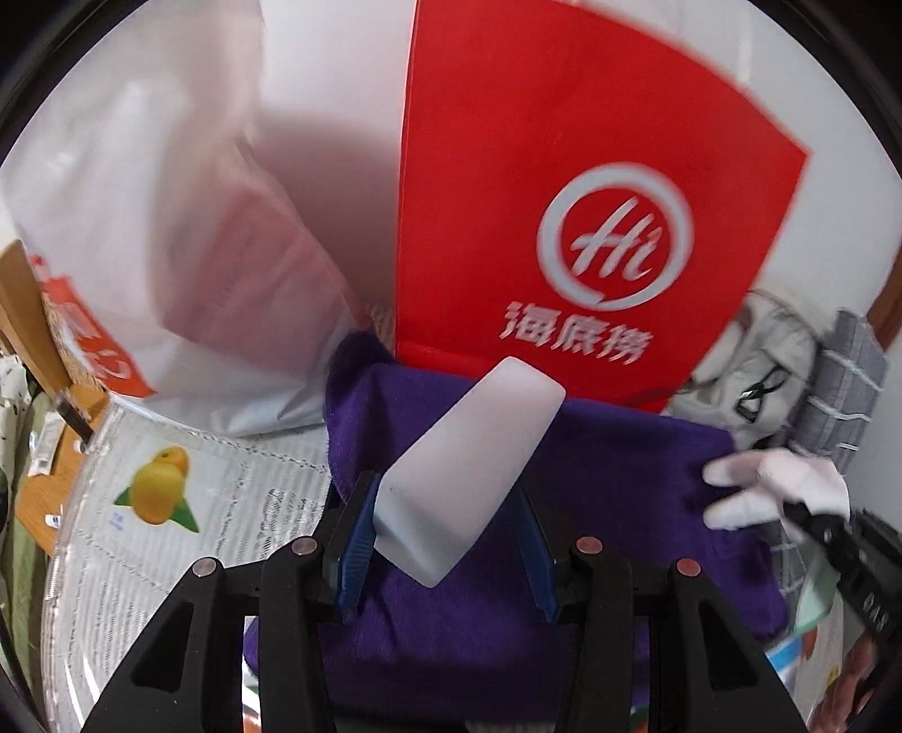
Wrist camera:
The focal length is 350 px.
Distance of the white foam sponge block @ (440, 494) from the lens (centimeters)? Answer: 10
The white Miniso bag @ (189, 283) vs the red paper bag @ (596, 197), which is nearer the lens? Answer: white Miniso bag
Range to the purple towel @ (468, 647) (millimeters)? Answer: 158
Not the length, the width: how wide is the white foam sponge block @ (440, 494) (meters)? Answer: 0.03
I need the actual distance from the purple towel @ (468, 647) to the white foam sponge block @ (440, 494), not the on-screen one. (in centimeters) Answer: 13
